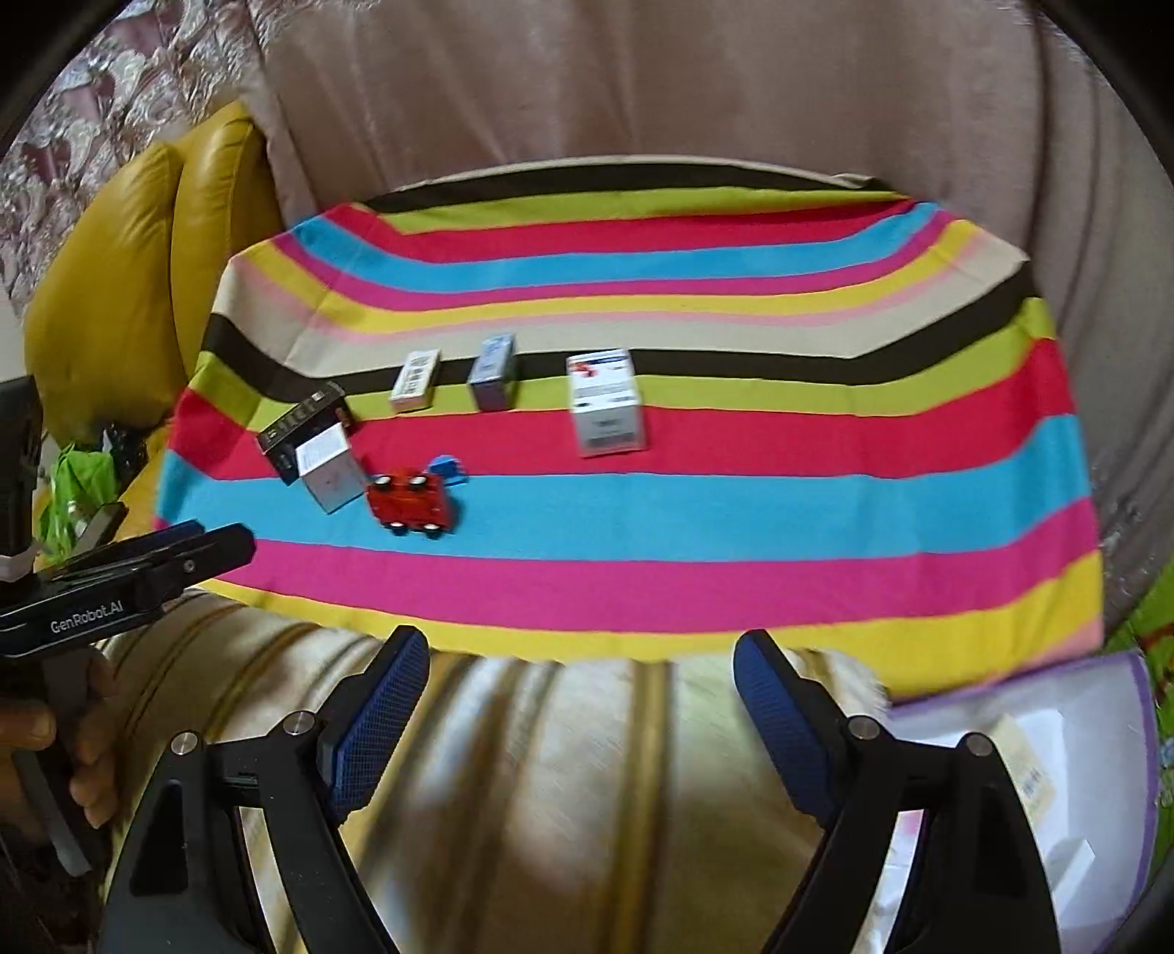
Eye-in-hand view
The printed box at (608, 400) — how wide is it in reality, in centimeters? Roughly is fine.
Roughly 4 centimeters
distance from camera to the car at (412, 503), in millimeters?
Roughly 254 millimeters
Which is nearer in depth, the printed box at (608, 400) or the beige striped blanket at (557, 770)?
The beige striped blanket
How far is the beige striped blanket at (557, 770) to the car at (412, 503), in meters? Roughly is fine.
Roughly 0.18 meters
